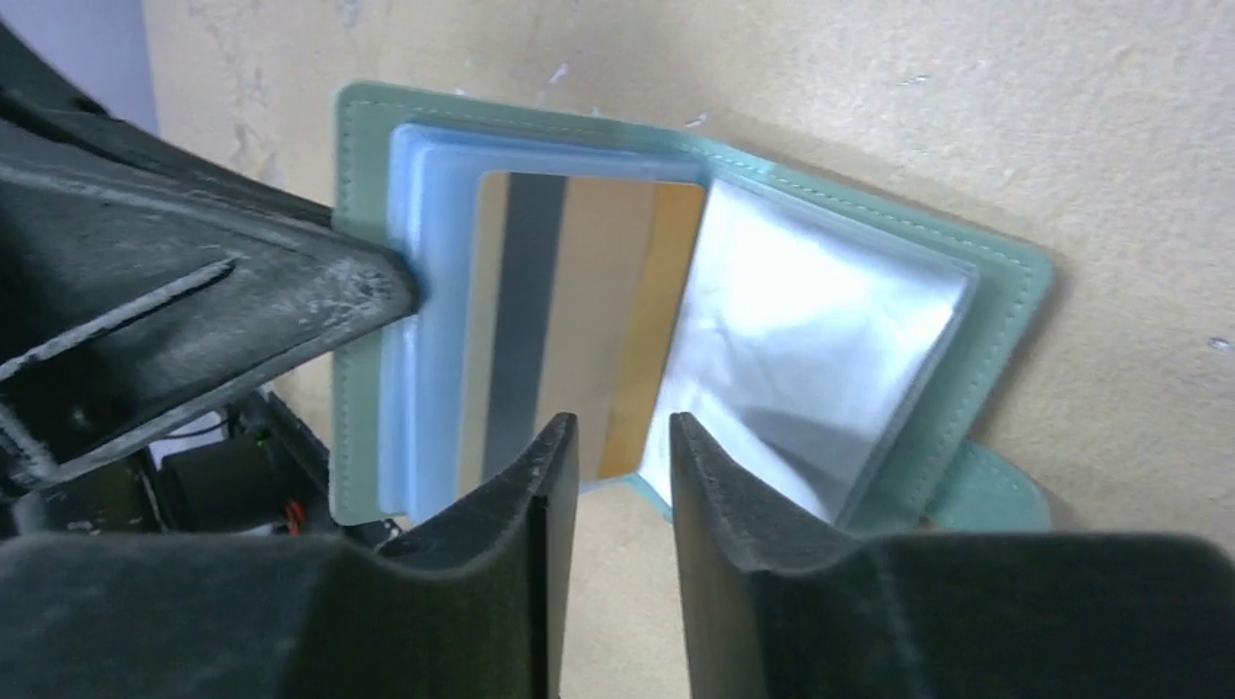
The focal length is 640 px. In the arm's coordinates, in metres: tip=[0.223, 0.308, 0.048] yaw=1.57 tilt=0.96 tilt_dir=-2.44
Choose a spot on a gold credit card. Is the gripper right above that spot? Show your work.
Gold credit card: pixel (584, 239)
Spot straight below the gripper: (689, 402)
Gap right in the image ≈ -0.007 m
Gap up in the image ≈ 0.043 m
Image right, in the arm's axes = (cos(yaw), sin(yaw)) = (cos(1.57), sin(1.57)) = (0.001, 1.000)
Image up, in the arm's axes = (-sin(yaw), cos(yaw)) = (-1.000, 0.001)
Move = gap right × image right + gap up × image up = -0.007 × (0.001, 1.000) + 0.043 × (-1.000, 0.001) = (-0.043, -0.007) m
New position = tip + move = (0.223, 0.308) + (-0.043, -0.007) = (0.180, 0.301) m
Distance to move = √((-0.043)² + (-0.007)²) = 0.044 m
Lined up (within 0.02 m)? 0.044 ≥ 0.02, so no
